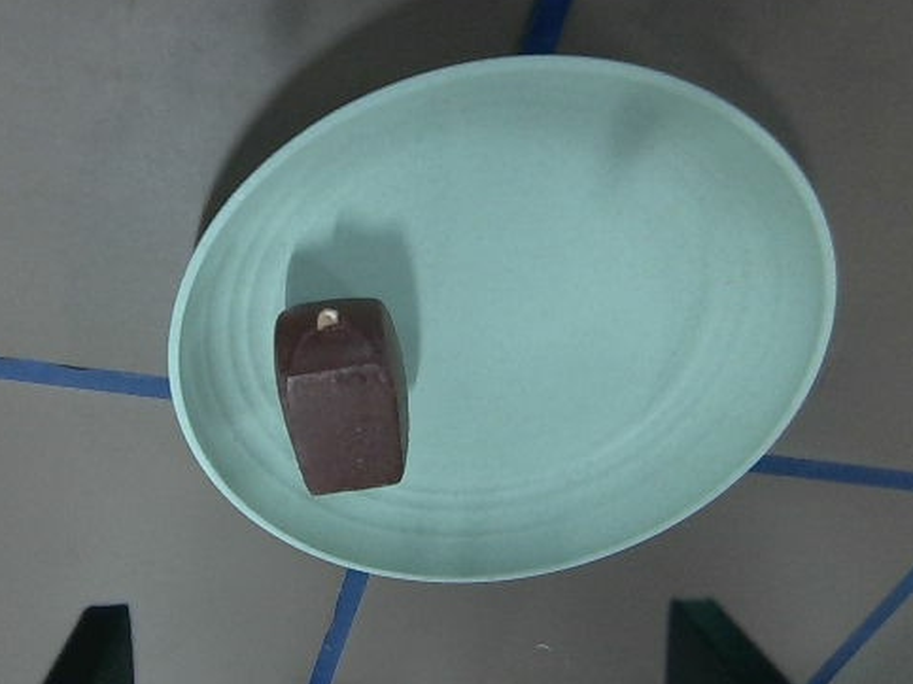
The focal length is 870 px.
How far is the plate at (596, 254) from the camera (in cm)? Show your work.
Actual size ≈ 19.1 cm
Opposite edges: (172, 384), (832, 252)
Size in the image = √((832 − 172)² + (384 − 252)²) = 673 px
Distance = focal length × actual size / size in the image = 870 × 19.1 / 673 = 24.7 cm
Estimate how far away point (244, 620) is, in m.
0.375
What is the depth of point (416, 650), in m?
0.392
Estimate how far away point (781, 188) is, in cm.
23.3
